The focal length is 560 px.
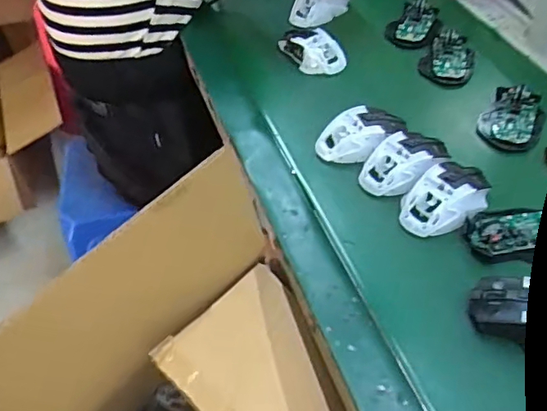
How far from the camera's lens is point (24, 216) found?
1.60m

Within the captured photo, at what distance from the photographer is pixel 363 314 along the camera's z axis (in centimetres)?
53.5

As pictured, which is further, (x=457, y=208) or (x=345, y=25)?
(x=345, y=25)

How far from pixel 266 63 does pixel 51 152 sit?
1.08m

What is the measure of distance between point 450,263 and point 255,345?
21.9 centimetres

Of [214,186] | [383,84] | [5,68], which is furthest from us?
[5,68]

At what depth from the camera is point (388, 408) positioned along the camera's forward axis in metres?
0.47

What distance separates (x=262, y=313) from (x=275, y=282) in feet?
0.14

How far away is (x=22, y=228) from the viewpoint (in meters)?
1.58

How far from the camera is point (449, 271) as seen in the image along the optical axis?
1.892 ft

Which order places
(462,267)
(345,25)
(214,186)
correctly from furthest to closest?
(345,25) → (462,267) → (214,186)

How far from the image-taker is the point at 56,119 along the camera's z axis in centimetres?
162.8

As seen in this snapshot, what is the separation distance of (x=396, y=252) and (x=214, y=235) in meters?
0.20

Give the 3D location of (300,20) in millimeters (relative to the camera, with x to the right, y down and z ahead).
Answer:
(42, -293, 885)

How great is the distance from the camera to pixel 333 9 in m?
0.89

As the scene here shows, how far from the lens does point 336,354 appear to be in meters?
0.51

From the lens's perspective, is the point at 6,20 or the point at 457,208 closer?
the point at 457,208

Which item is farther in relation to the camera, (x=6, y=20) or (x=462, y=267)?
(x=6, y=20)

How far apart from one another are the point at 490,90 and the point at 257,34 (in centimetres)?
35.1

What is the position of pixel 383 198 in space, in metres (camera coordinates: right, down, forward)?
(0.124, -0.008, 0.628)

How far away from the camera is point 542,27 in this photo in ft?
2.65

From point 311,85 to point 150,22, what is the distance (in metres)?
0.27

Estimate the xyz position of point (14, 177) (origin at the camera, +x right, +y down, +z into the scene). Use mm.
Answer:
(-703, -75, 1513)
